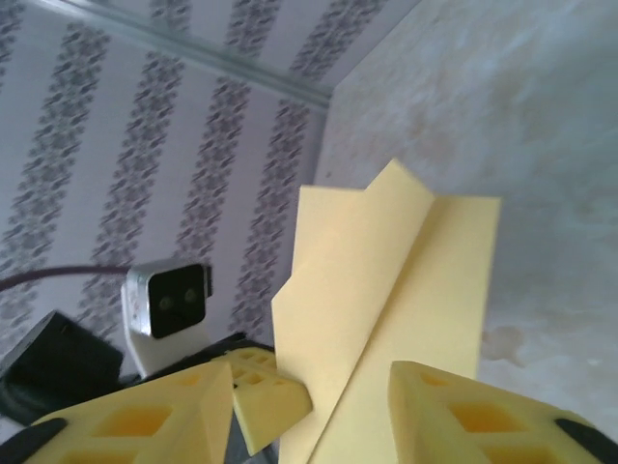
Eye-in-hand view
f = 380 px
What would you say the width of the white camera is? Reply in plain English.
About 46 millimetres across.
